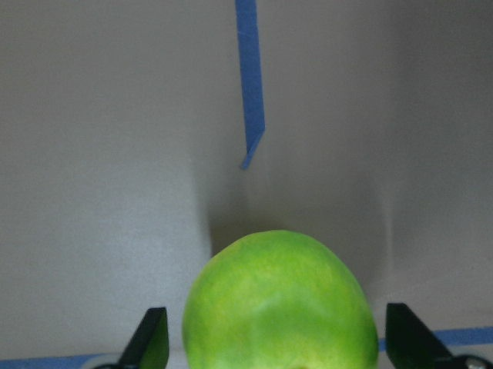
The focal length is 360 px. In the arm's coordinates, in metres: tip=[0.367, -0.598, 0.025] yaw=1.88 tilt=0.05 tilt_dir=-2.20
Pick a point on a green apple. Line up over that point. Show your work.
Green apple: at (274, 303)
Going straight down, the gripper lands at: (274, 314)
Error right in the picture ≈ -0.001 m
Error up in the picture ≈ 0.015 m
Picture right, in the arm's axes = (cos(yaw), sin(yaw)) = (cos(1.88), sin(1.88)) = (-0.304, 0.953)
Picture up, in the arm's axes = (-sin(yaw), cos(yaw)) = (-0.953, -0.304)
Move = error right · picture right + error up · picture up = -0.001 · (-0.304, 0.953) + 0.015 · (-0.953, -0.304) = (-0.014, -0.006) m
Target = tip + move = (0.367, -0.598) + (-0.014, -0.006) = (0.353, -0.604) m
Distance to move = √((-0.014)² + (-0.006)²) = 0.015 m
Lined up to begin with (within 0.02 m)? 0.015 < 0.02, so yes
